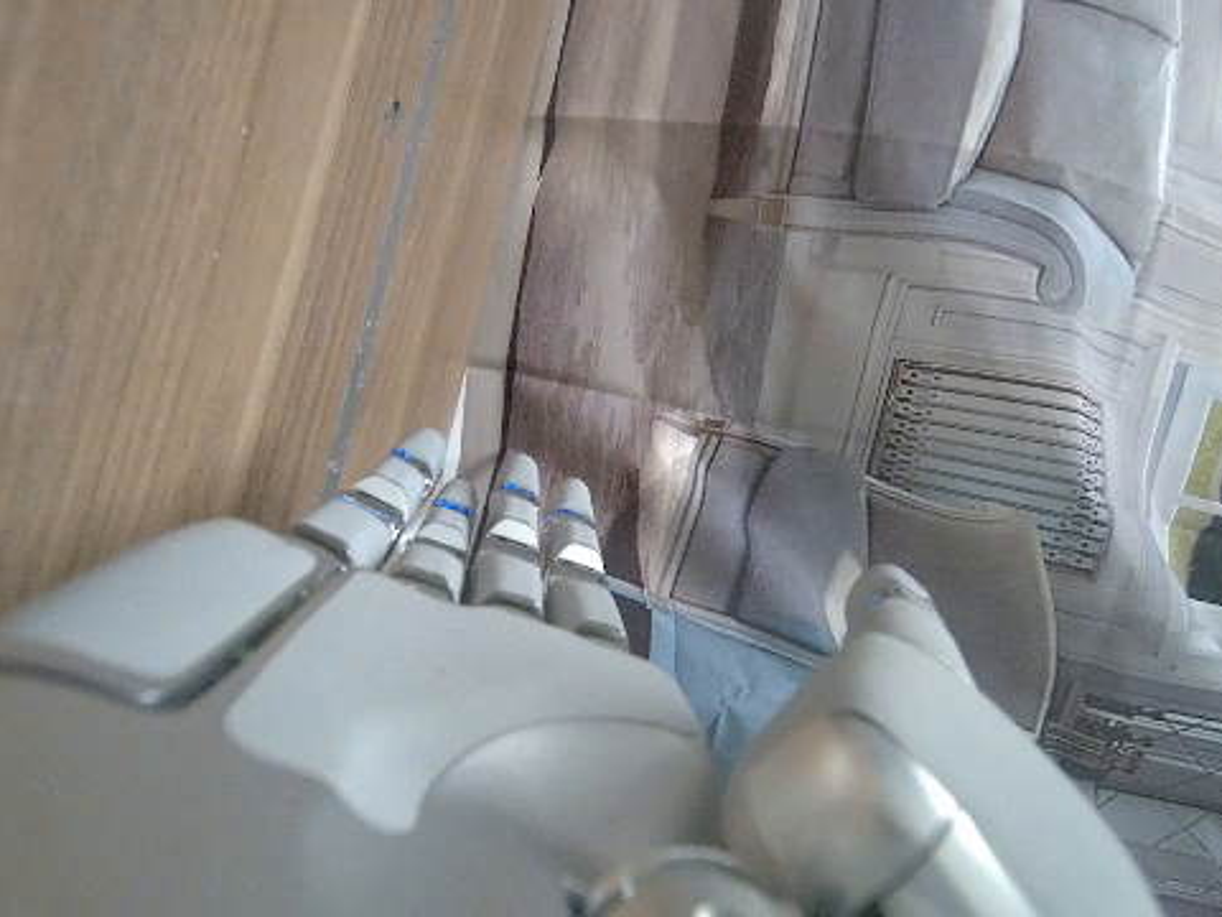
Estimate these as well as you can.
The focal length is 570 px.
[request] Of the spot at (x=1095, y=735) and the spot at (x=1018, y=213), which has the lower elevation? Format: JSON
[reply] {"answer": "spot at (x=1018, y=213)"}
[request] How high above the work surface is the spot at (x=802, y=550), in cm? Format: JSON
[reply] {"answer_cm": 34.0}
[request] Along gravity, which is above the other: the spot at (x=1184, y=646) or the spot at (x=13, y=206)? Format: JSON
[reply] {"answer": "spot at (x=1184, y=646)"}
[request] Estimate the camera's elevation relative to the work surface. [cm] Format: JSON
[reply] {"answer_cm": 9.9}
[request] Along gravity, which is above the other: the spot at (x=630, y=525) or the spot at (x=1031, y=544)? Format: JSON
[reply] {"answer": "spot at (x=1031, y=544)"}
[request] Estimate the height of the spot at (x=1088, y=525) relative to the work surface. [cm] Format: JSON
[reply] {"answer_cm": 52.8}
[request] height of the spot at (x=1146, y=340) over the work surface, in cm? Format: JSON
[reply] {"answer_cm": 57.2}
